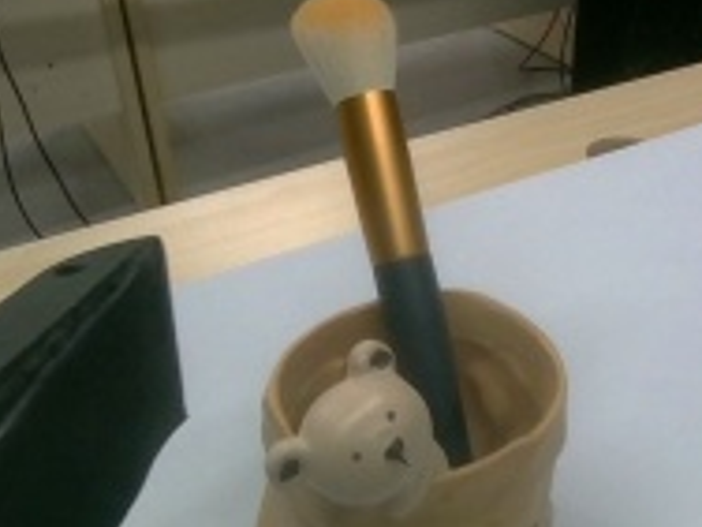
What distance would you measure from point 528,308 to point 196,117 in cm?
155.9

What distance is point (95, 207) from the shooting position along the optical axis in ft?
5.442

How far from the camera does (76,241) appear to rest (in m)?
0.440

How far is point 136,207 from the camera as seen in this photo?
1683mm

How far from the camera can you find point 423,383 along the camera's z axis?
8.49 inches

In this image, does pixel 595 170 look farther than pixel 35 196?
No

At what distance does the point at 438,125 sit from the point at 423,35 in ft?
0.951

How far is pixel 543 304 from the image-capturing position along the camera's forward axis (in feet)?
1.134

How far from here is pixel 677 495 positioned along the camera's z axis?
262 millimetres

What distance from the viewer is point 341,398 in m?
0.171

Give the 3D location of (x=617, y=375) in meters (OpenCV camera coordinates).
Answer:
(0.105, 0.044, 0.309)

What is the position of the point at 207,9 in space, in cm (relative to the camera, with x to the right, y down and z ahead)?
(-25.1, -45.5, 147.7)

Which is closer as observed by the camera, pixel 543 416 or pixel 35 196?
pixel 543 416

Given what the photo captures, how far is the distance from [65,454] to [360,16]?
0.163m

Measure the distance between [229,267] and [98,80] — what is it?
1.126 m

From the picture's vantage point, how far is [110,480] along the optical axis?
84mm

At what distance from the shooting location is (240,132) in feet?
5.990

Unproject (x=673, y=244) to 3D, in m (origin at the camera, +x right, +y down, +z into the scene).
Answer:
(0.157, -0.009, 0.375)

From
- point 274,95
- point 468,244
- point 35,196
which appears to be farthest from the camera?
point 274,95

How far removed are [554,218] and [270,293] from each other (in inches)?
5.69

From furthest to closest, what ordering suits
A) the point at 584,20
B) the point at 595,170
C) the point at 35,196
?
the point at 35,196, the point at 584,20, the point at 595,170

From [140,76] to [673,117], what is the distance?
44.82 inches

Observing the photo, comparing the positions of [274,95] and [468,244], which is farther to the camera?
[274,95]
